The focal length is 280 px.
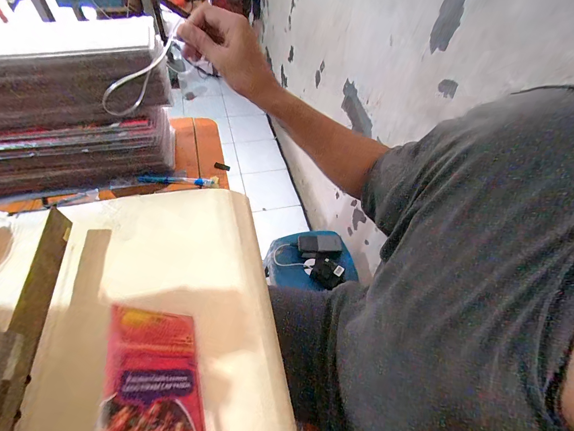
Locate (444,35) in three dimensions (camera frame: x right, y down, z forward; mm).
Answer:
(318, -364, 560)

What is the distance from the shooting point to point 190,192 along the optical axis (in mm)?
484

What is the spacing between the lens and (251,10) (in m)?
2.361

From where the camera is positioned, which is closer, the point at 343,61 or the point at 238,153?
the point at 343,61

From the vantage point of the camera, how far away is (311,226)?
153.6 centimetres

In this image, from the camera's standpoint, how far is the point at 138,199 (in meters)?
0.465

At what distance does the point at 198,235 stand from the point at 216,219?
39mm

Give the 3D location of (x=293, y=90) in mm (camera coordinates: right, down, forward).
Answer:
(34, -674, 1488)

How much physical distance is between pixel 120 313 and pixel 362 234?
0.800m

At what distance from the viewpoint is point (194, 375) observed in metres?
0.310

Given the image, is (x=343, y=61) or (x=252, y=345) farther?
(x=343, y=61)

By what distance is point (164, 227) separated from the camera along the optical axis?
0.448 m

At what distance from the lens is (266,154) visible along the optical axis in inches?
68.98

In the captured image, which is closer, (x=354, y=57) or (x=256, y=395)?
(x=256, y=395)

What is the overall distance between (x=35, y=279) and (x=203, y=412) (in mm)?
247

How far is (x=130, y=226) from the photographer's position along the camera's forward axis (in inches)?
17.32

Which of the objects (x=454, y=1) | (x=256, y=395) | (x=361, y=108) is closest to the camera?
(x=256, y=395)

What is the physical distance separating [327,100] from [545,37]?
83.5 centimetres

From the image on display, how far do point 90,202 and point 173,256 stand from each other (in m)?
0.168

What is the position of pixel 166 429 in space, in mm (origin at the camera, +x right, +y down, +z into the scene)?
(-111, 197, 254)

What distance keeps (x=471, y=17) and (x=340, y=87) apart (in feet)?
1.803

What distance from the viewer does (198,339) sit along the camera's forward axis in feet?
1.112

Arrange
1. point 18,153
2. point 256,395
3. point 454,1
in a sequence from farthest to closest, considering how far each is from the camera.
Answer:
point 454,1
point 18,153
point 256,395
